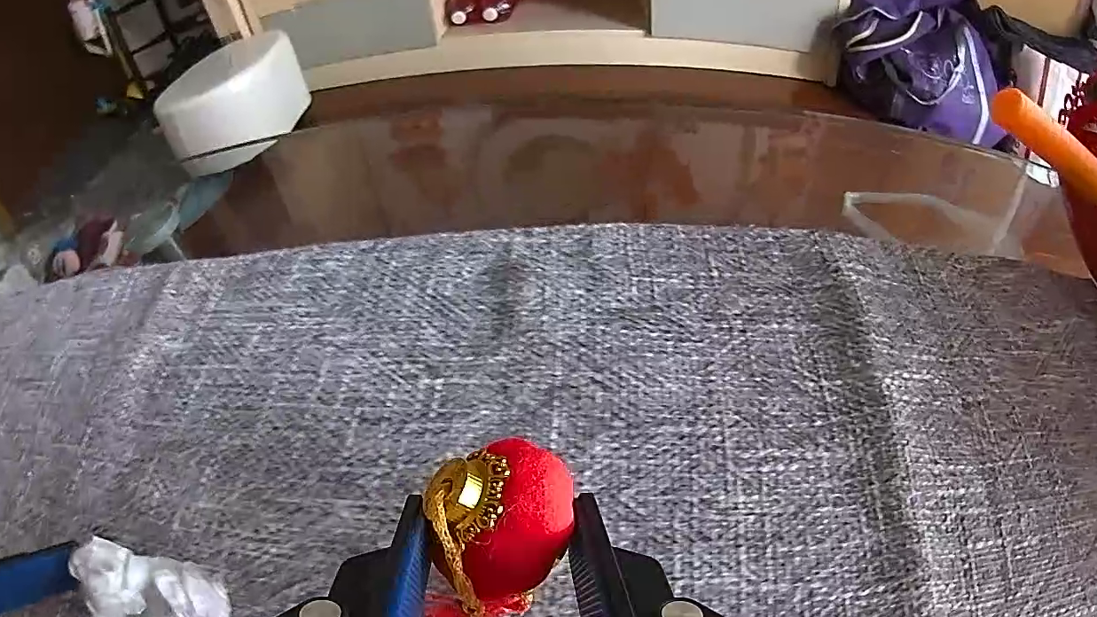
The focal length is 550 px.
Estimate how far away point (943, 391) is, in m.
0.148
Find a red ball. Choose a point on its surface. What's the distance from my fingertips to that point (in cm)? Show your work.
Where the fingertips would meet: pixel (499, 529), depth ≈ 12.9 cm
Red ball: pixel (507, 562), depth ≈ 10.3 cm
Forward = object depth − fingertip depth = 10.3 − 12.9 = -2.6 cm
Right of the fingertips ≈ 0.1 cm
Down from the fingertips ≈ 0.0 cm
Distance = √(forward² + right² + down²) = √((-2.6)² + 0.1² + 0.0²) = 2.6 cm
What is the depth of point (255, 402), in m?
0.189
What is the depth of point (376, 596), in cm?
8.6
